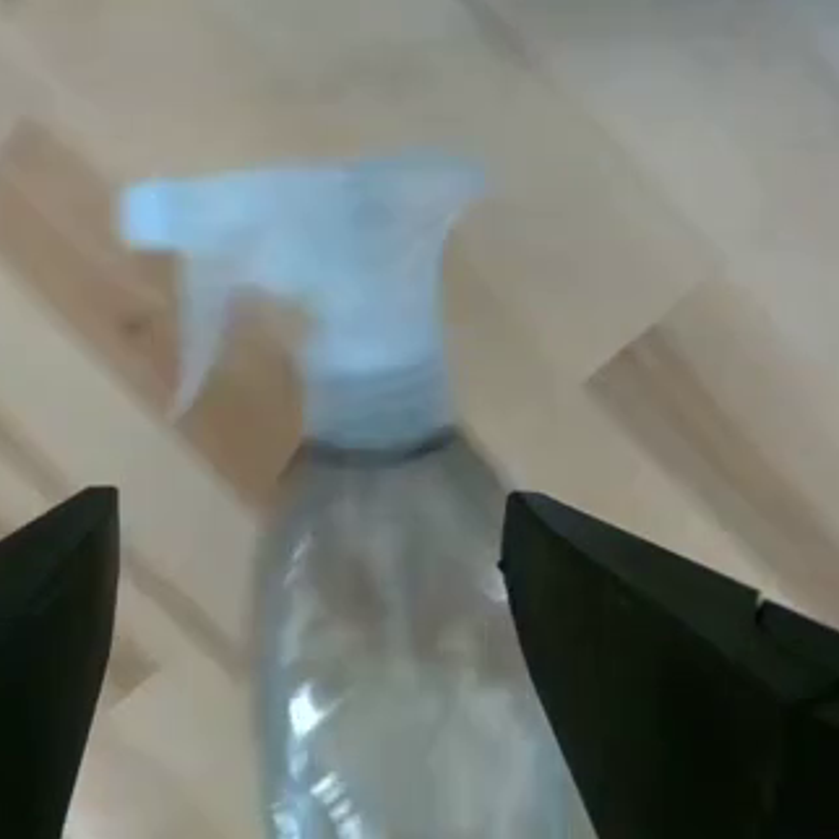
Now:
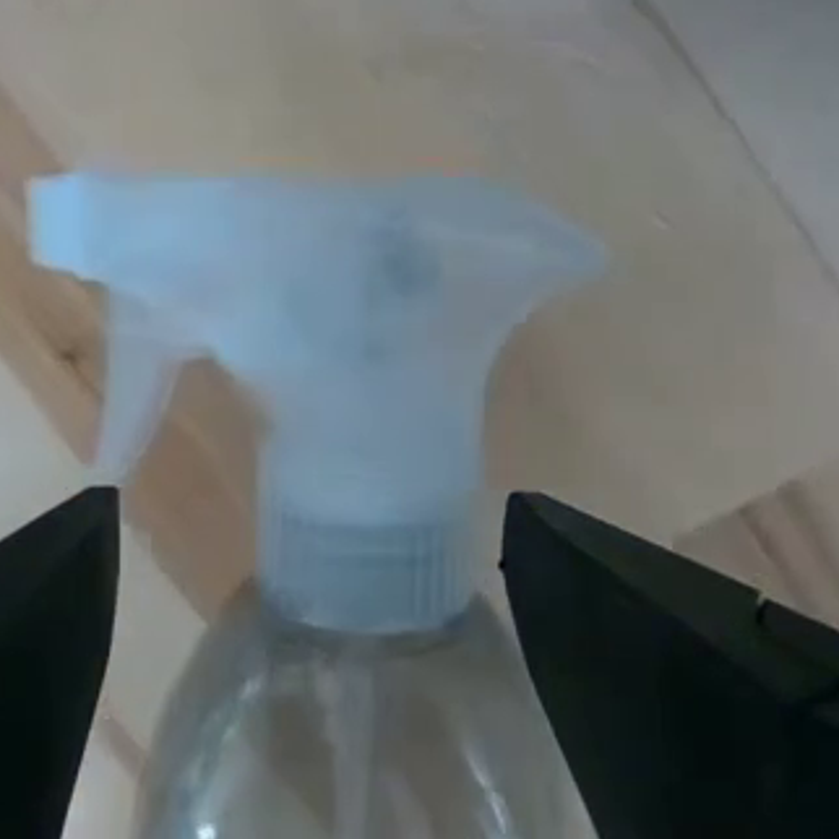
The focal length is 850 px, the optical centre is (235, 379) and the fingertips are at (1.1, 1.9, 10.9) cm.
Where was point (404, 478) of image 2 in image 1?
[397, 337]
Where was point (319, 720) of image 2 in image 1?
[363, 528]
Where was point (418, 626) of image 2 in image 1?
[420, 432]
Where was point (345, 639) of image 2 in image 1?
[374, 454]
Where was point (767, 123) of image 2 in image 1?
[591, 88]
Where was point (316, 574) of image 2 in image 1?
[352, 406]
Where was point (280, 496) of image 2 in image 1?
[319, 369]
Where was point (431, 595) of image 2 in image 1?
[424, 410]
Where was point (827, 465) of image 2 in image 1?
[671, 311]
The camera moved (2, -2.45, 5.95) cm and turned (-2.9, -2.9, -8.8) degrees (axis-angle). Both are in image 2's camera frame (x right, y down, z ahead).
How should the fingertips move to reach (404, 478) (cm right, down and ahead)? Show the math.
Match in image 1: (397, 337)
Lens distortion: small
With the camera's turn undone = (397, 337) rotated by (2.9, 2.9, 8.8) degrees = (450, 322)
Disparity in y = 322 − 478 = -156 px
Pixels from centre = 322 − 379 = -57 px
Depth = (focal length × move down − pixels from centre × move ahead) ÷ disparity = (850 × (-2.45) − (-57) × 5.95) ÷ (-156) = (-2082.5 − (-339.15)) ÷ (-156) = -1743.35 ÷ (-156) = 11.2 cm
Right of the camera = (x − centre x) × depth ÷ focal length = (404 − 235) × 11.2 ÷ 850 = 2.2 cm
Down from the camera = (y − centre y) × depth ÷ focal length = (478 − 379) × 11.2 ÷ 850 = 1.3 cm
Offset = (right, down, depth) − fingertips = (2.2, 1.3, 11.2) − (1.1, 1.9, 10.9) = (1.1, -0.6, 0.3) cm
Would closing now pinch that exact spot? yes
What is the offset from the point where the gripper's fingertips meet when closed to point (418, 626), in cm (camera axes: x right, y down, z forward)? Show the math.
Match in image 1: (420, 432)
Lens distortion: small
With the camera's turn undone = (420, 432) rotated by (2.9, 2.9, 8.8) degrees = (458, 421)
Disparity in y = 421 − 626 = -205 px
Pixels from centre = 421 − 379 = 42 px
Depth = (focal length × move down − pixels from centre × move ahead) ÷ disparity = (850 × (-2.45) − 42 × 5.95) ÷ (-205) = (-2082.5 − 249.9) ÷ (-205) = -2332.4 ÷ (-205) = 11.4 cm
Right of the camera = (x − centre x) × depth ÷ focal length = (418 − 235) × 11.4 ÷ 850 = 2.5 cm
Down from the camera = (y − centre y) × depth ÷ focal length = (626 − 379) × 11.4 ÷ 850 = 3.3 cm
Offset = (right, down, depth) − fingertips = (2.5, 3.3, 11.4) − (1.1, 1.9, 10.9) = (1.4, 1.4, 0.5) cm
Would closing now pinch that exact spot? maybe
